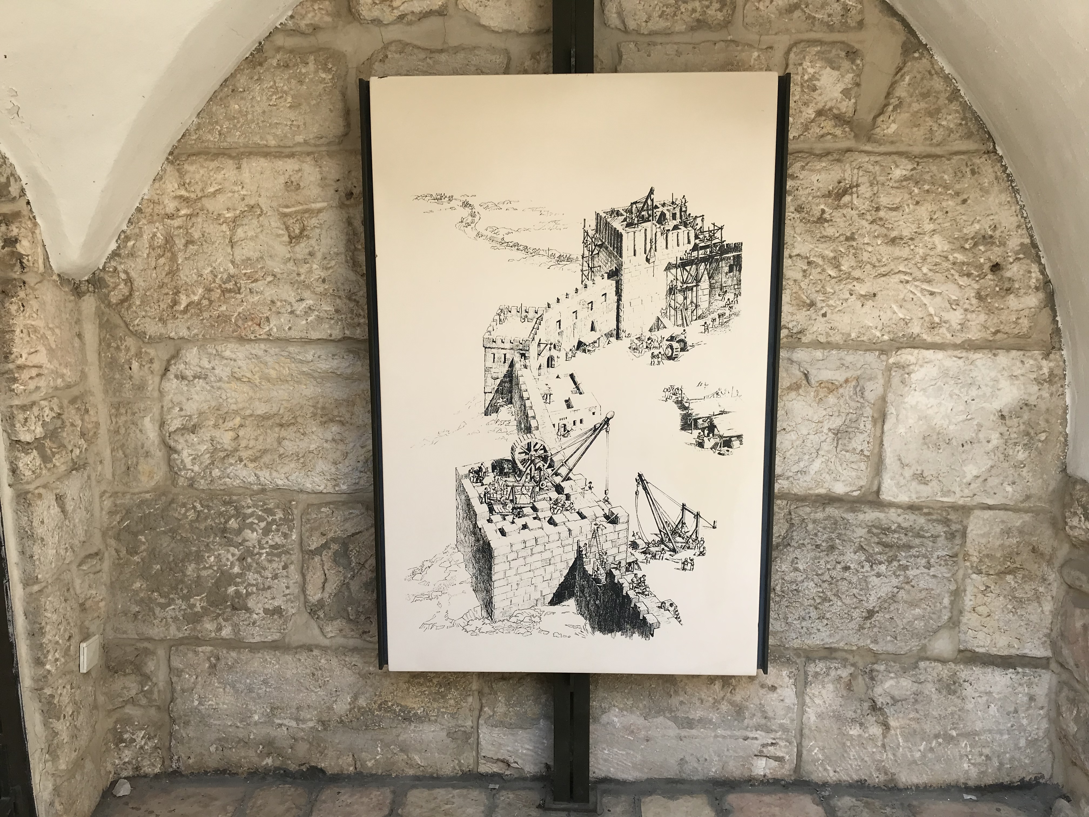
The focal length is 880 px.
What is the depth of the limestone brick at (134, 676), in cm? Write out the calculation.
Edges: (113, 643), (113, 709)
True size: about 19.8 cm
Size in pixels = 709 - 643 = 66 px
Distance = focal length * true size / size in pixels = 880 * 19.8 / 66 = 264.0 cm
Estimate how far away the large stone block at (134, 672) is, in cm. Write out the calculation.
Edges: (115, 644), (115, 708)
True size: about 19.7 cm
Size in pixels = 708 - 644 = 64 px
Distance = focal length * true size / size in pixels = 880 * 19.7 / 64 = 270.9 cm
